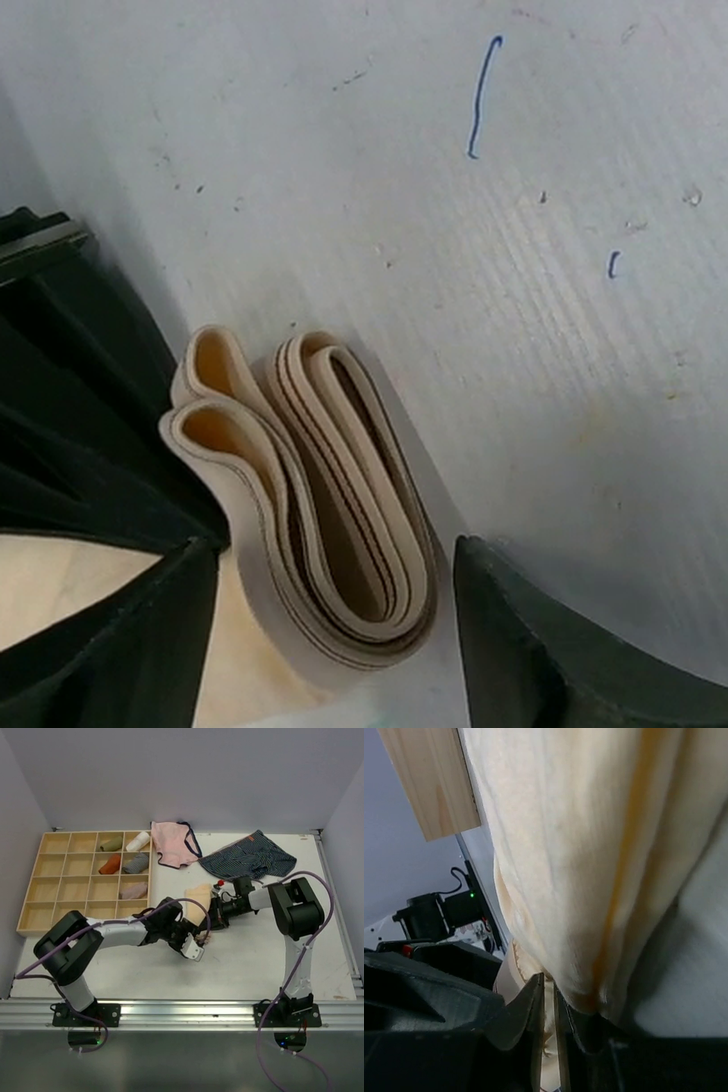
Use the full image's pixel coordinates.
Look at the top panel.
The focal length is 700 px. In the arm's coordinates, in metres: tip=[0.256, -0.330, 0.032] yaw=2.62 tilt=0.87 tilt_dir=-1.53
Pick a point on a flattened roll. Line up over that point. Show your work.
Flattened roll: pixel (331, 509)
Where the gripper would land: (338, 549)
Gap right in the image ≈ -0.006 m
Gap up in the image ≈ 0.007 m
Image right, in the arm's axes = (cos(yaw), sin(yaw)) = (cos(2.62), sin(2.62)) = (-0.867, 0.498)
Image up, in the arm's axes = (-sin(yaw), cos(yaw)) = (-0.498, -0.867)
Move = gap right × image right + gap up × image up = -0.006 × (-0.867, 0.498) + 0.007 × (-0.498, -0.867) = (0.002, -0.009) m
Target = tip + move = (0.256, -0.330) + (0.002, -0.009) = (0.258, -0.339) m
Length of the move = √(0.002² + (-0.009)²) = 0.009 m
Lined up already (within 0.02 m)? 0.009 < 0.02, so yes
